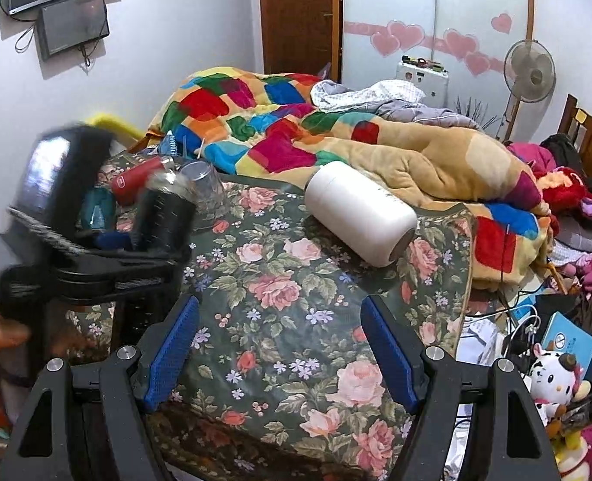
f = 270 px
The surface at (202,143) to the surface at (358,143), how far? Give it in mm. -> 426
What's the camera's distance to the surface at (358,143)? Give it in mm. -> 666
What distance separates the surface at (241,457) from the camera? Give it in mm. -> 246
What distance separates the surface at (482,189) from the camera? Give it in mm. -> 509
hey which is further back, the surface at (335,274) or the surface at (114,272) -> surface at (335,274)
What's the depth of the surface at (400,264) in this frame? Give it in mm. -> 321
